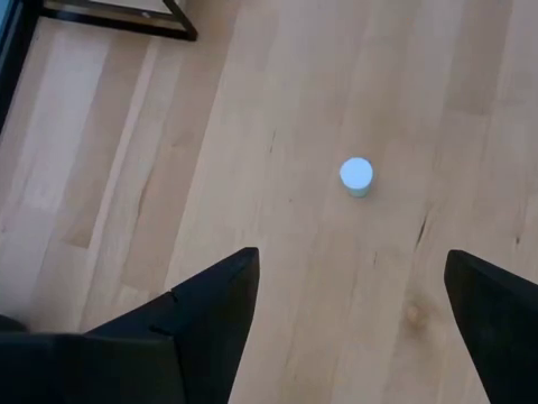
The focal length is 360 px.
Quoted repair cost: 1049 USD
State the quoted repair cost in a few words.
1049 USD
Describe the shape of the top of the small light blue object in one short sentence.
Its top is round.
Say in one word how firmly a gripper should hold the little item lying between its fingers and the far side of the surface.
Gently
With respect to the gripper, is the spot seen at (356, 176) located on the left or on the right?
Right
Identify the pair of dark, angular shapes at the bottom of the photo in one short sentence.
They are the fingers of the gripper.
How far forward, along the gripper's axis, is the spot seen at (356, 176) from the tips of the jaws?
19.4 cm
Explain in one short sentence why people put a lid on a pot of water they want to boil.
A lid traps heat, so the water boils sooner.
